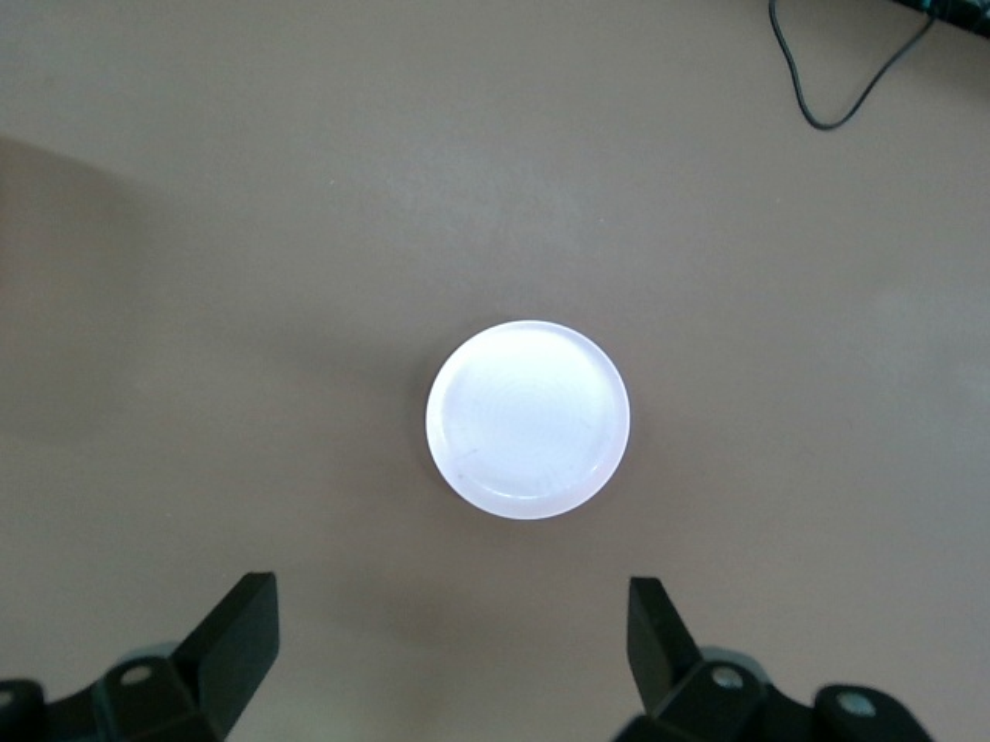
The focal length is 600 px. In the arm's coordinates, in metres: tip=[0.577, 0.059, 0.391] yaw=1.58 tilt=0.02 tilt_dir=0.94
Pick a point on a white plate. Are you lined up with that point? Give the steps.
White plate: pixel (528, 408)
Going straight down, the gripper lands at: (475, 383)
Offset right in the image ≈ 0.049 m
Offset up in the image ≈ -0.024 m
Image right, in the arm's axes = (cos(yaw), sin(yaw)) = (cos(1.58), sin(1.58)) = (-0.009, 1.000)
Image up, in the arm's axes = (-sin(yaw), cos(yaw)) = (-1.000, -0.009)
Move = offset right * image right + offset up * image up = 0.049 * (-0.009, 1.000) + (-0.024) * (-1.000, -0.009) = (0.024, 0.049) m
Goal = tip + move = (0.577, 0.059) + (0.024, 0.049) = (0.601, 0.108) m
Distance to move = sqrt(0.024^2 + 0.049^2) = 0.055 m
Lined up (within 0.02 m)? 0.055 >= 0.02, so no
